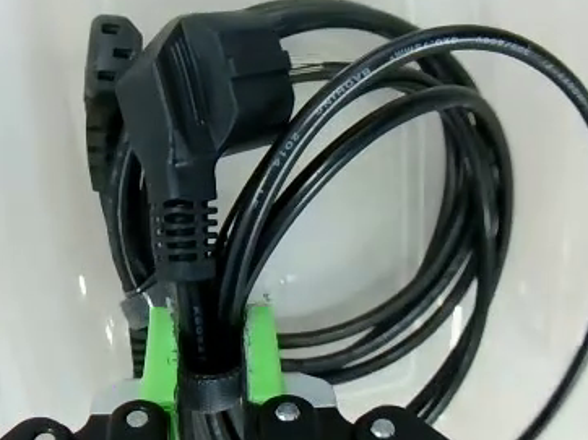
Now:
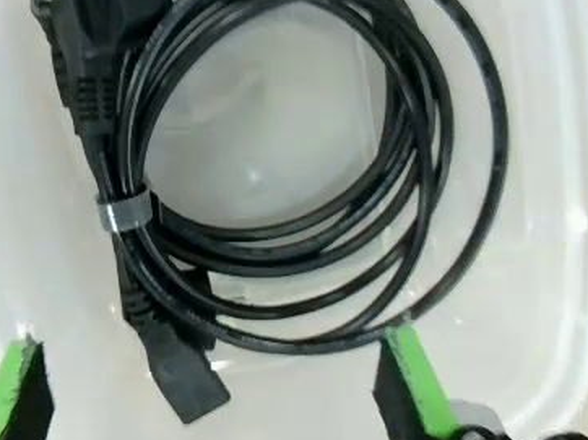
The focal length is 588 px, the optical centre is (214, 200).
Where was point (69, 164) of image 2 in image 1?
[83, 246]
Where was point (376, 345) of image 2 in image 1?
out of view
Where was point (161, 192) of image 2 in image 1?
hidden
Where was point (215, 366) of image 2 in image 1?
out of view
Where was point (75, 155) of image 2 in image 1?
[91, 235]
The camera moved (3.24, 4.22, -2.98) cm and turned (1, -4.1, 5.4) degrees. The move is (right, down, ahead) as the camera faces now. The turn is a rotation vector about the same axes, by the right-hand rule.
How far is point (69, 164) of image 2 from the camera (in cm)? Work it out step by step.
Same point in image 1: (83, 246)
Lens distortion: small
Corrected for the turn = (83, 246) rotated by (-1, 4.1, -5.4) degrees = (132, 266)
Parallax in y = 266 - 164 = 102 px
Pixels from centre = 266 - 200 = 66 px
Depth = (focal length * move down - pixels from centre * move ahead) / parallax = (588 * 4.22 - 66 * (-2.98)) / 102 = (2481.36 - (-196.68)) / 102 = 2678.04 / 102 = 26.3 cm
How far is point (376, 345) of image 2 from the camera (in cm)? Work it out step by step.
Same point in image 1: out of view, so can't triangulate
Depth ≈ 30.2 cm
